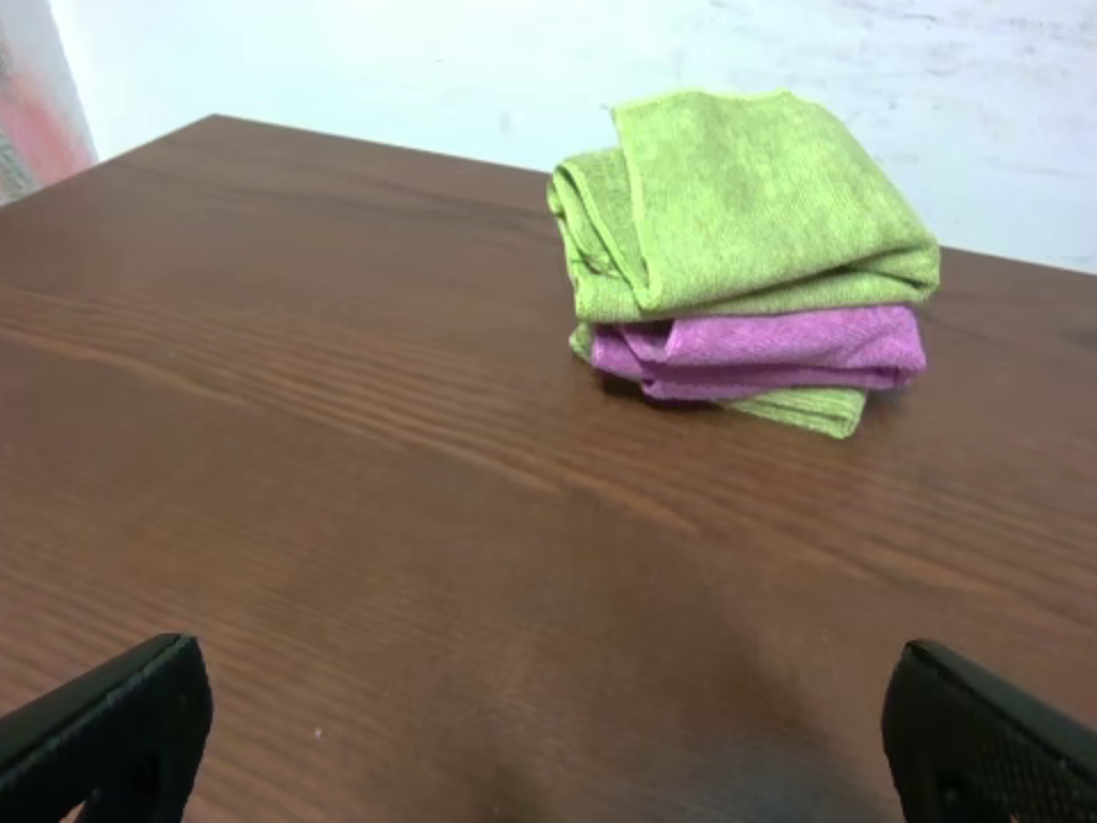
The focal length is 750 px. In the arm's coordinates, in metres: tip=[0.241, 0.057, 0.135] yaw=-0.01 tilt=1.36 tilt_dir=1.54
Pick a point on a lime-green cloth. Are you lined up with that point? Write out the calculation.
Lime-green cloth: at (821, 410)
Where the gripper would land if lowered straight down: below the image
Error right in the image ≈ 0.147 m
Error up in the image ≈ 0.229 m
Image right, in the arm's axes = (cos(yaw), sin(yaw)) = (cos(-0.01), sin(-0.01)) = (1.000, -0.010)
Image up, in the arm's axes = (-sin(yaw), cos(yaw)) = (0.010, 1.000)
Move = error right × image right + error up × image up = 0.147 × (1.000, -0.010) + 0.229 × (0.010, 1.000) = (0.149, 0.228) m
Target = tip + move = (0.241, 0.057) + (0.149, 0.228) = (0.390, 0.285) m
Distance to move = √(0.149² + 0.228²) = 0.272 m
Lined up (within 0.02 m)? 0.272 ≥ 0.02, so no
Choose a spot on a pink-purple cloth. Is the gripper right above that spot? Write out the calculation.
Pink-purple cloth: at (700, 357)
Where the gripper would land if lowered straight down: below the image
Error right in the image ≈ 0.077 m
Error up in the image ≈ 0.215 m
Image right, in the arm's axes = (cos(yaw), sin(yaw)) = (cos(-0.01), sin(-0.01)) = (1.000, -0.010)
Image up, in the arm's axes = (-sin(yaw), cos(yaw)) = (0.010, 1.000)
Move = error right × image right + error up × image up = 0.077 × (1.000, -0.010) + 0.215 × (0.010, 1.000) = (0.079, 0.214) m
Target = tip + move = (0.241, 0.057) + (0.079, 0.214) = (0.320, 0.271) m
Distance to move = √(0.079² + 0.214²) = 0.228 m
Lined up (within 0.02 m)? 0.228 ≥ 0.02, so no
